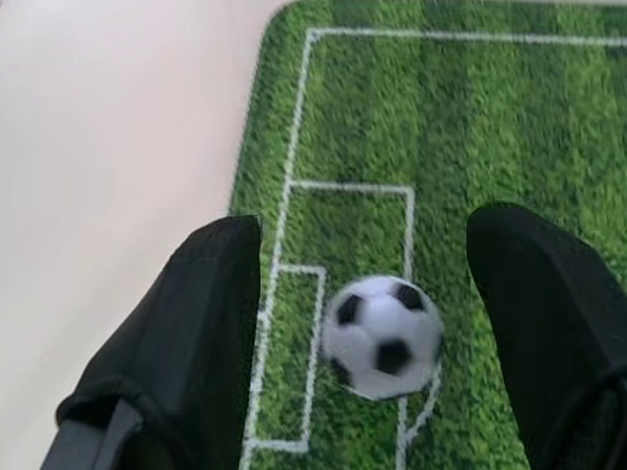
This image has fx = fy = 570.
the soccer ball width across (inches) ... 0.9
